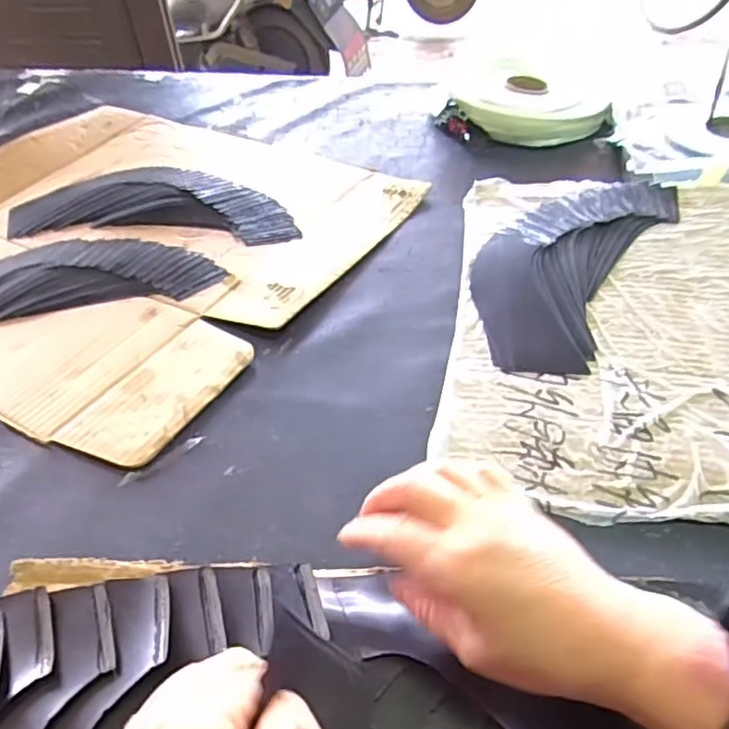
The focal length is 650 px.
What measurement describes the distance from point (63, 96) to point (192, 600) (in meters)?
0.795

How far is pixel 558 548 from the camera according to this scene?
10.28 inches

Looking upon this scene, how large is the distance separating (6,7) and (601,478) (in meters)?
2.294

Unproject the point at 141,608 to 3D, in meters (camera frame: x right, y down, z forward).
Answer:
(-0.111, 0.121, 0.321)

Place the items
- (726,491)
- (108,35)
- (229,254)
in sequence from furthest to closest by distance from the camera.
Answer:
(108,35)
(229,254)
(726,491)

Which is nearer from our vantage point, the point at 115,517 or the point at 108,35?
the point at 115,517

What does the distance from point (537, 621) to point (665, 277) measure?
34.6 cm

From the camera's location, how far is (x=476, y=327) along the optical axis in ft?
1.557

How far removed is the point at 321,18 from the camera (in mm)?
2312

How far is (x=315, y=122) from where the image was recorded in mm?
769

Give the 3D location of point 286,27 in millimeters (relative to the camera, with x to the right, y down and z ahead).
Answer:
(-285, -1230, 2365)

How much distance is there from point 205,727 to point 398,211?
1.601ft

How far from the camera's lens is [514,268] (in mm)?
502

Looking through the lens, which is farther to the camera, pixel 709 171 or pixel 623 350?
pixel 709 171

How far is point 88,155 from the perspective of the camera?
29.00 inches

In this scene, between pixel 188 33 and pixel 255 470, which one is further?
pixel 188 33

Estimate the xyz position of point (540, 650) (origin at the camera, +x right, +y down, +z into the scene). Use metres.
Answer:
(0.064, 0.104, 0.236)

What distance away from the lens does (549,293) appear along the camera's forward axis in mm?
480

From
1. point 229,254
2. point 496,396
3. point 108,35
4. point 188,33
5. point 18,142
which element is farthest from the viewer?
point 188,33

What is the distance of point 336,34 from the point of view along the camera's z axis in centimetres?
238.2

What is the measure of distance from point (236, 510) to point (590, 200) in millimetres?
398

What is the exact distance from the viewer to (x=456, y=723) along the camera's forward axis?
10.72 inches

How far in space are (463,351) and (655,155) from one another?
1.060 feet
